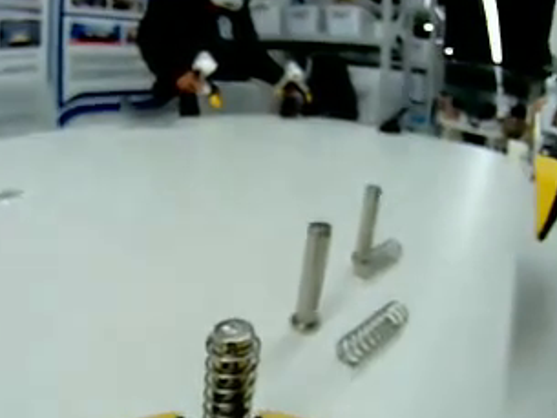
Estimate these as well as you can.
Answer this for the image: pixel column 0, row 210 closer to the camera than pixel column 132, row 104? -> Yes
Depth of pixel column 329, row 417 from the viewer? [centimetres] -> 14.3
For the log: distance between pixel column 501, row 41 and pixel column 132, row 104? [centimetres] -> 526.5
Tell me the distance from the camera to pixel column 501, row 41. [centimetres] -> 432.7
